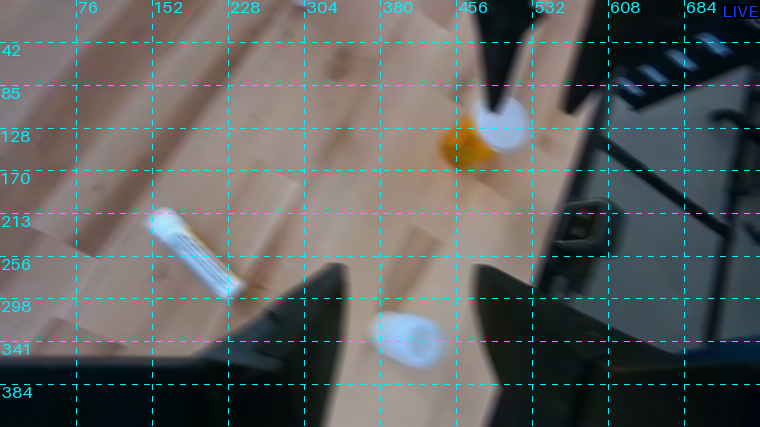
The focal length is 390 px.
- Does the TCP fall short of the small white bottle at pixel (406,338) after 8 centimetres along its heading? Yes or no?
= Yes.
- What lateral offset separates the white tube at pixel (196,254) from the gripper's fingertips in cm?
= left 13.4
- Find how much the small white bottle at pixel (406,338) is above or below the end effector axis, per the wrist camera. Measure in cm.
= down 10.1
